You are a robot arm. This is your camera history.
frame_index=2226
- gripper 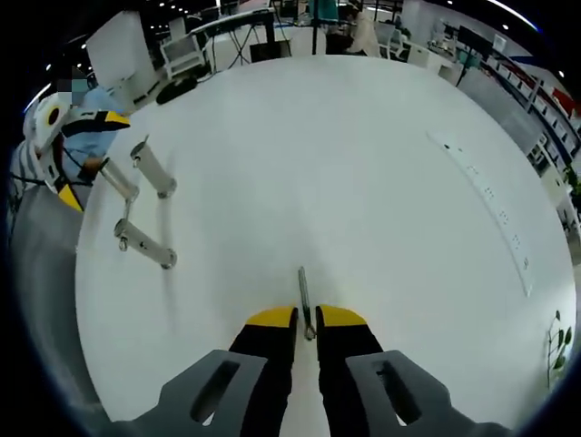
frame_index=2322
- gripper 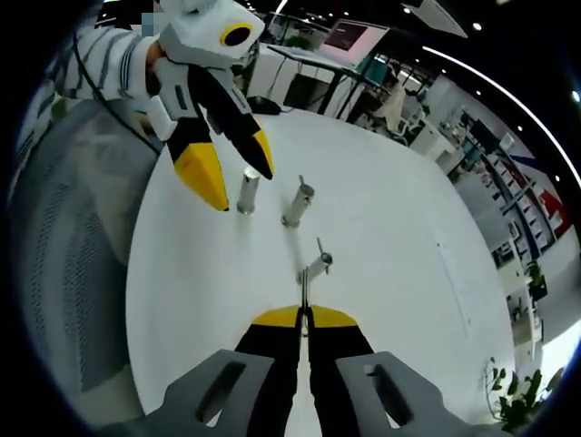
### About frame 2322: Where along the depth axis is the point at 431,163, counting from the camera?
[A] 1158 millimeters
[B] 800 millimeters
[B]

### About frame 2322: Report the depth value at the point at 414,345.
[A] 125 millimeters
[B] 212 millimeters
[B]

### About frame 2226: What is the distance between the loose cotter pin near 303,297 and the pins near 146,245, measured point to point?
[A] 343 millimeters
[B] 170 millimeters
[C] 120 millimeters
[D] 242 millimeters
[C]

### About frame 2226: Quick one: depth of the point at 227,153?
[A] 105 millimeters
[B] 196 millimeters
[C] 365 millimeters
[B]

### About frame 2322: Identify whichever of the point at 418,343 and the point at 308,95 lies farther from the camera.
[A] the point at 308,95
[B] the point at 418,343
[A]

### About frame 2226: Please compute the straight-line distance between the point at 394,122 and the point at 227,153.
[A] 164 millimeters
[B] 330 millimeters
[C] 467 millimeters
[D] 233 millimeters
[D]

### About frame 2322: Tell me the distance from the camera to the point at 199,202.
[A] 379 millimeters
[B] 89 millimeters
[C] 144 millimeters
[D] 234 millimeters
[D]

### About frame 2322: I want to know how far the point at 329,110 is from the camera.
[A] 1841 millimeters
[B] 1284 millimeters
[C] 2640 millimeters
[A]

